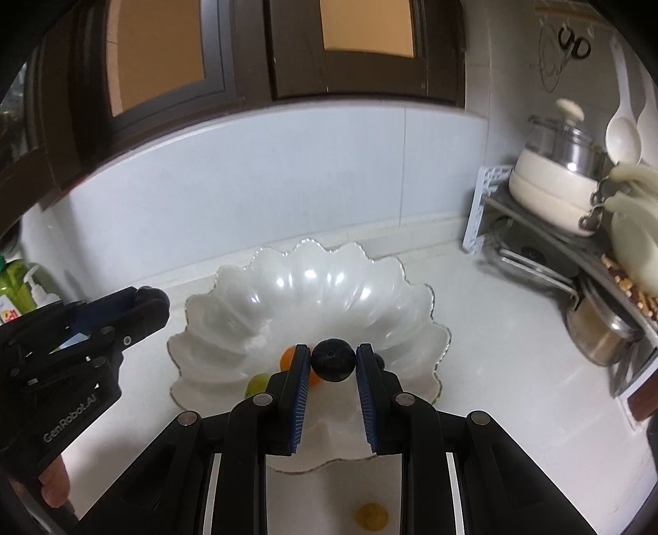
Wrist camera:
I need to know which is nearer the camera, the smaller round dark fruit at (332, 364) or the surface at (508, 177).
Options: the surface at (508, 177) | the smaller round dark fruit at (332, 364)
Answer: the smaller round dark fruit at (332, 364)
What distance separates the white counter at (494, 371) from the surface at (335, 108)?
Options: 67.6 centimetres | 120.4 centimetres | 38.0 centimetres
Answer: 38.0 centimetres
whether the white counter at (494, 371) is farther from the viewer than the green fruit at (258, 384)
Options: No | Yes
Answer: Yes
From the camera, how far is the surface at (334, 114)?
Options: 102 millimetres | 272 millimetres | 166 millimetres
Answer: 272 millimetres
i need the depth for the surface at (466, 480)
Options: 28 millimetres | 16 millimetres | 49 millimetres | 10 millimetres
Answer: 49 millimetres
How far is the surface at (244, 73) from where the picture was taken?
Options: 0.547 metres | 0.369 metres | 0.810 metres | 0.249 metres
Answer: 0.249 metres
